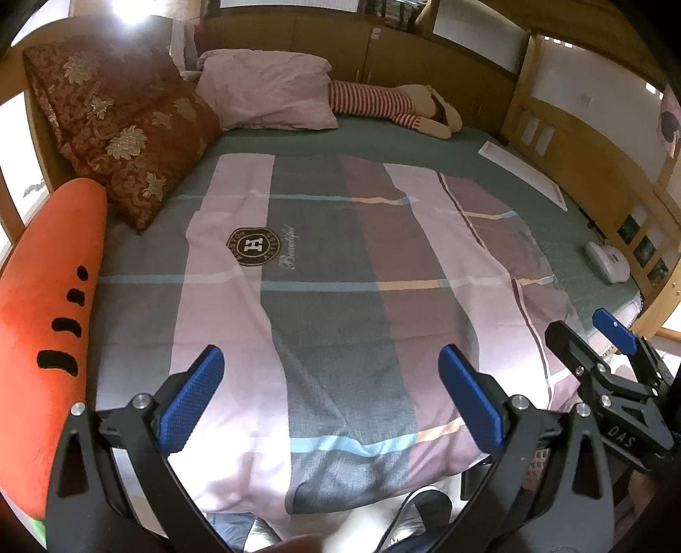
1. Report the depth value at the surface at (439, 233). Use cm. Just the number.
45.5
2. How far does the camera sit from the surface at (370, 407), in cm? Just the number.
24.1
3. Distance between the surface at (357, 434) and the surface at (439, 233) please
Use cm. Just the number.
37.5
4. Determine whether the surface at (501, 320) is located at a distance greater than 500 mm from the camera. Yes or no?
no
